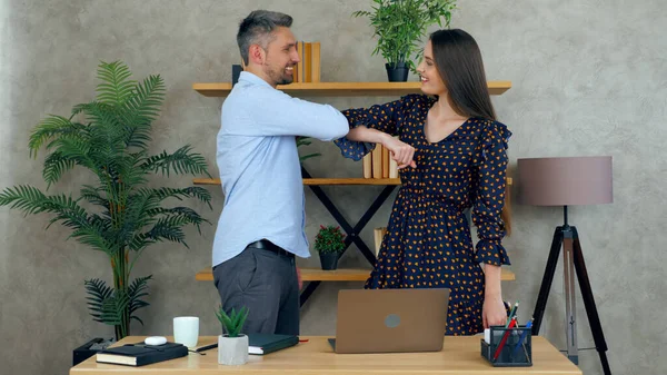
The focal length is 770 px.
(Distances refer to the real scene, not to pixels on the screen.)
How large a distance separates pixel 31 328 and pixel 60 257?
0.48 m

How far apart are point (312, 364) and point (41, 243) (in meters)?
3.23

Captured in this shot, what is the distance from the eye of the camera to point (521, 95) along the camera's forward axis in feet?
15.0

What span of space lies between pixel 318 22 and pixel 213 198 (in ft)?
4.03

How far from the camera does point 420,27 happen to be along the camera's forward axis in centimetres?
410

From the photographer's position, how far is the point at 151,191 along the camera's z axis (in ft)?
14.2

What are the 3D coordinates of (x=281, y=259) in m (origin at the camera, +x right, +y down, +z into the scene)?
(-0.18, 0.25, 2.63)

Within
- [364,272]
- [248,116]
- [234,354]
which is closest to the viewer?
[234,354]

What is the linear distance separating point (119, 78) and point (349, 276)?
1.72 meters

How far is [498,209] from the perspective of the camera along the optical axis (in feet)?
8.69

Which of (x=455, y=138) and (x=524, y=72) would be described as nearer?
(x=455, y=138)

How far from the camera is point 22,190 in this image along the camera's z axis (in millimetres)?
4250

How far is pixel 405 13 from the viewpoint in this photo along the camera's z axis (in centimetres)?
404

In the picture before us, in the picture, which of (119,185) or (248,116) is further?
(119,185)

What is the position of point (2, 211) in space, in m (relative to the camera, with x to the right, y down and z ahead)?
(-2.04, 0.15, 4.76)

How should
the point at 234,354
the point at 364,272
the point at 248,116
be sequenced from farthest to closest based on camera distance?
the point at 364,272 > the point at 248,116 > the point at 234,354

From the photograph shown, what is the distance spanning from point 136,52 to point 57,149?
817 millimetres

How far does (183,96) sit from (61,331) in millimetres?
1625

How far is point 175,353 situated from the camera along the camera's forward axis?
2.11 meters

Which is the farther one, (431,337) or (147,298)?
(147,298)

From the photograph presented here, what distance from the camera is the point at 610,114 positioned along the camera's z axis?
4.55 meters

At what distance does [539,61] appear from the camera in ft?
14.9

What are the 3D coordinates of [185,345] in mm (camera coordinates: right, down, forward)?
(-428, 455, 2227)
